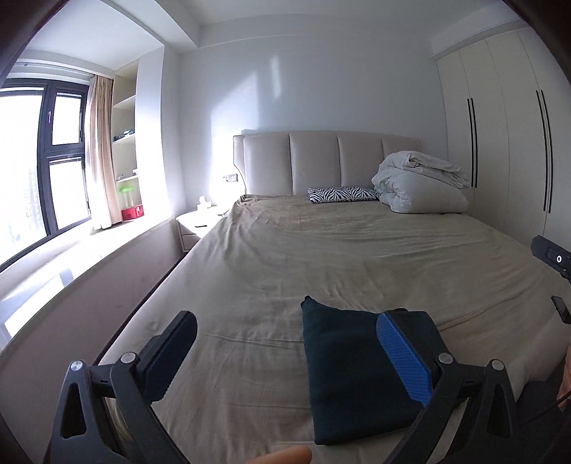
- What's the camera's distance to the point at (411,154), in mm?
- 1194 millimeters.
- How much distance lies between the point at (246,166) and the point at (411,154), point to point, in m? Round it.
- 1.53 meters.
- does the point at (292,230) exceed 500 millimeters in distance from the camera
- Yes.
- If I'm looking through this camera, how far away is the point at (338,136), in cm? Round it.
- 188 centimeters.
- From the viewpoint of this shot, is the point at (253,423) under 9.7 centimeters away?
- No.
